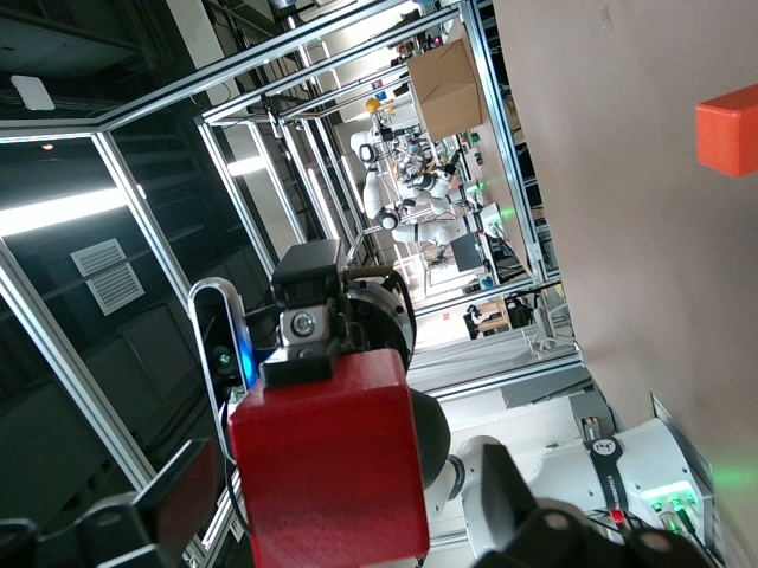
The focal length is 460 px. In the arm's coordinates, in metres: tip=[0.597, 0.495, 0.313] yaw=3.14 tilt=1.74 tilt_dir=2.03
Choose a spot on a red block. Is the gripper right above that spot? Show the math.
Red block: at (325, 450)
Spot straight below the gripper: (367, 448)
Gap right in the image: about -0.007 m
Gap up in the image: about 0.002 m
Image right, in the arm's axes = (cos(yaw), sin(yaw)) = (cos(3.14), sin(3.14)) = (-1.000, 0.002)
Image up, in the arm's axes = (-sin(yaw), cos(yaw)) = (-0.002, -1.000)
Move = gap right * image right + gap up * image up = -0.007 * (-1.000, 0.002) + 0.002 * (-0.002, -1.000) = (0.007, -0.002) m
Goal = tip + move = (0.597, 0.495) + (0.007, -0.002) = (0.604, 0.493) m
Distance to move = sqrt(0.007^2 + (-0.002)^2) = 0.007 m
Lined up (within 0.02 m)? 0.007 < 0.02, so yes
